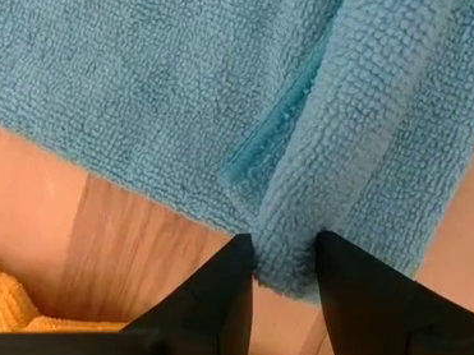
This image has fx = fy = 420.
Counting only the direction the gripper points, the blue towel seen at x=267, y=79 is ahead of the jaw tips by 21 millimeters.
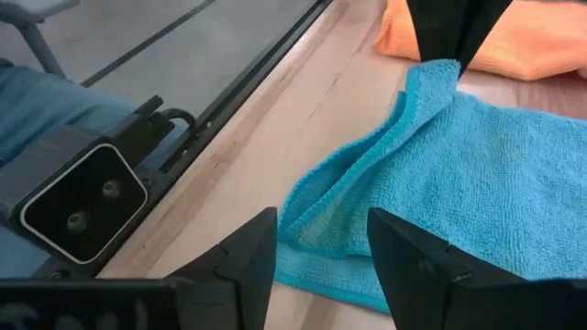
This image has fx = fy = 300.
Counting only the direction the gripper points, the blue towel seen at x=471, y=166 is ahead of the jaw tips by 74 millimeters.
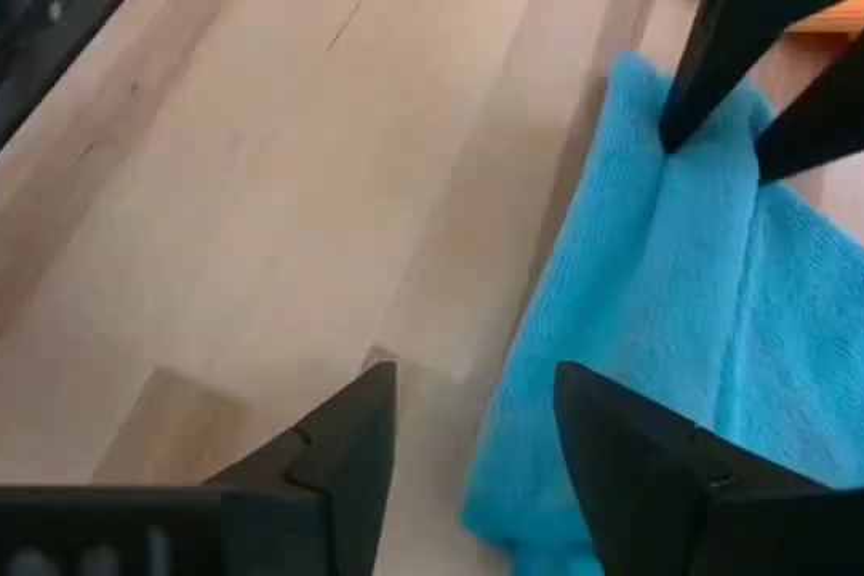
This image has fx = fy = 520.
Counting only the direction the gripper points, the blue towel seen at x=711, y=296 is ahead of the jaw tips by 39 millimeters.
